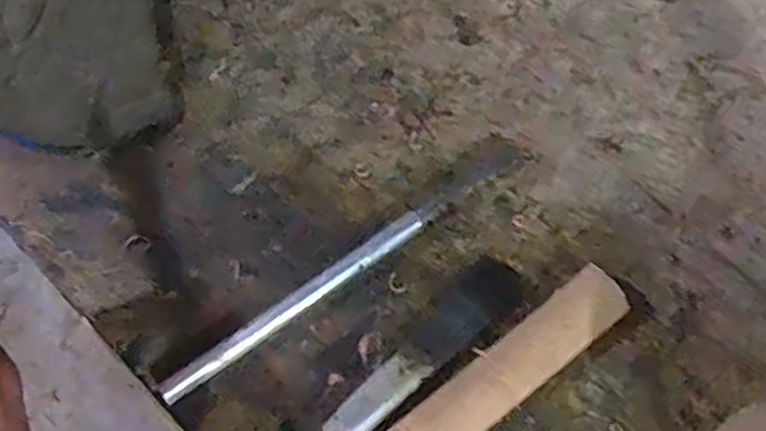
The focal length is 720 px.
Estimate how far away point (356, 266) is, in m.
0.39
